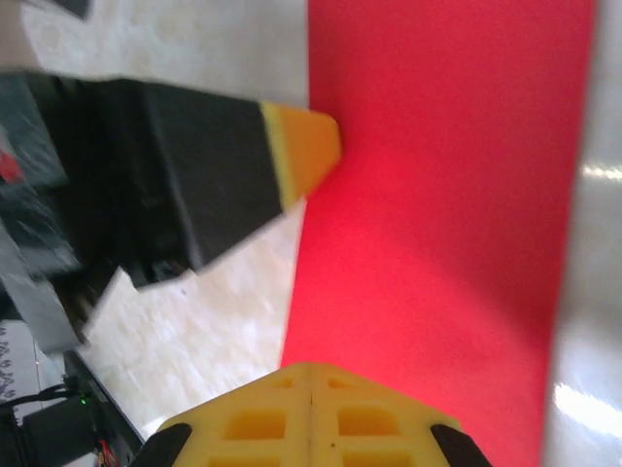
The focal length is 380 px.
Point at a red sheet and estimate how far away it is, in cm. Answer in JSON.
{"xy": [431, 262], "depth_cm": 12.8}
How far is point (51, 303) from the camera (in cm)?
8.9
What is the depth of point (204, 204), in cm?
10.7
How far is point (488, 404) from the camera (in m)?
0.12
